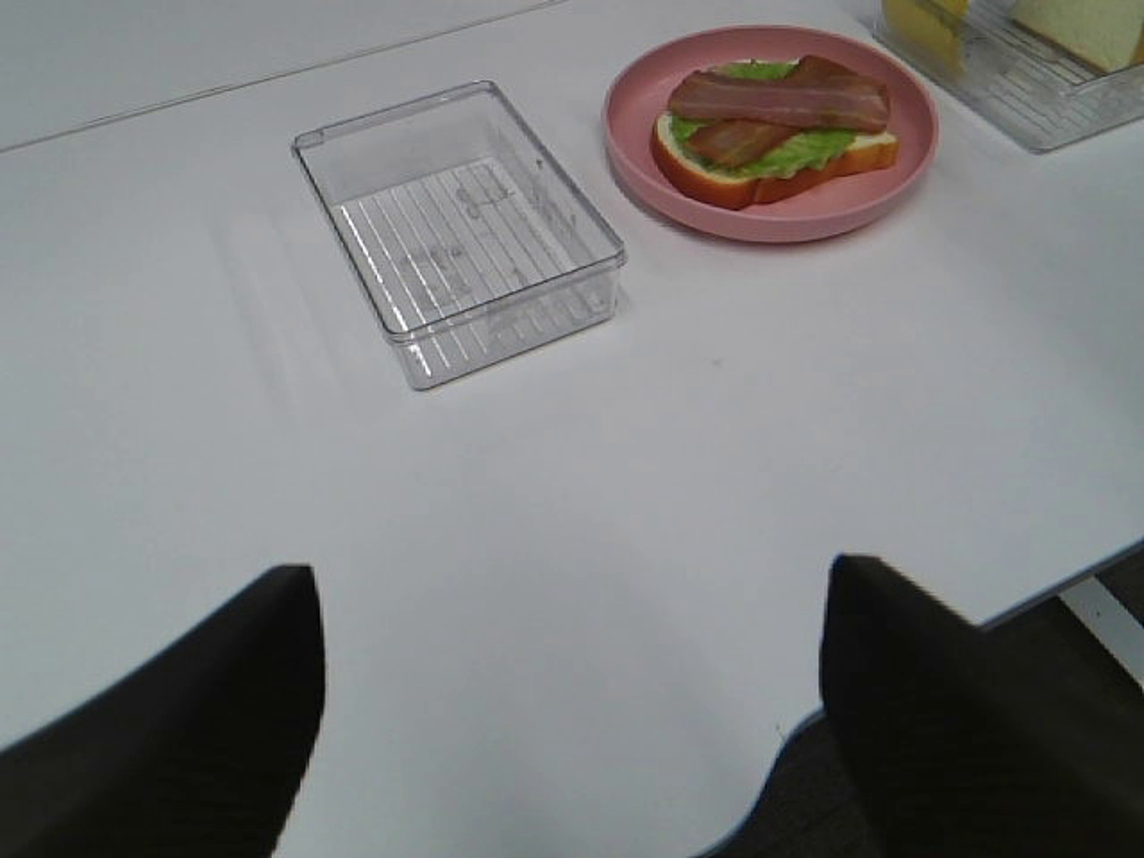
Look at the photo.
Query: Is the sandwich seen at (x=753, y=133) thinner than 100 millimeters in width? (Y/N)
Result: N
Query: In camera-relative terms, what left/right, up/down and forward/back movement carries the sandwich seen at (x=753, y=133) to the position of the bread seen at (x=724, y=188)? In millimetres, please. No need to be exact.
Result: left: 19 millimeters, down: 37 millimeters, back: 11 millimeters
